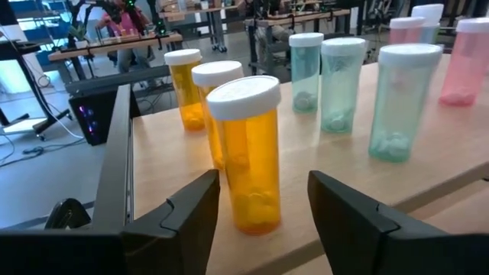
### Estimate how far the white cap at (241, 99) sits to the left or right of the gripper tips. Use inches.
left: 0.5

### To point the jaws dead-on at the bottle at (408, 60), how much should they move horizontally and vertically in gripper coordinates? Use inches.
right: 2.7, up: 2.0

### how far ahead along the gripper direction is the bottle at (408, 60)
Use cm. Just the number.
2.9

